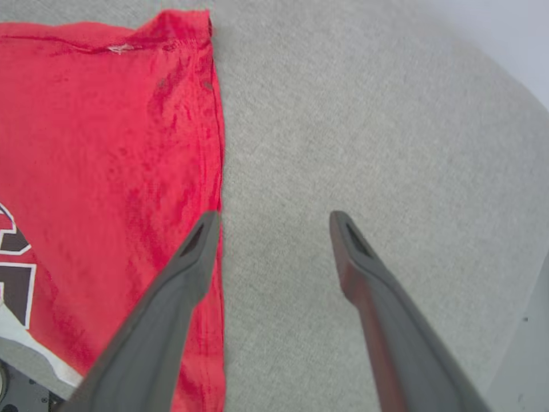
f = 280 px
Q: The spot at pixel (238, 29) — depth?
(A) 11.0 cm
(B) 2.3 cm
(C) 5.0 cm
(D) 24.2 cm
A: D
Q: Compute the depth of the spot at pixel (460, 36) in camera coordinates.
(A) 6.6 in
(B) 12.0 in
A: B
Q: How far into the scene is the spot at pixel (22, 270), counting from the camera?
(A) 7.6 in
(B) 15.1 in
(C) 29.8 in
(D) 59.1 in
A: A
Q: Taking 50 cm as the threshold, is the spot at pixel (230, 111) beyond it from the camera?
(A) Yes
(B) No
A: B
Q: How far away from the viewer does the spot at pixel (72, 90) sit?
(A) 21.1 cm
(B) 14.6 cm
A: A
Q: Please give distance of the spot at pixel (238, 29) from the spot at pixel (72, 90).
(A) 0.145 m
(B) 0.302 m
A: A
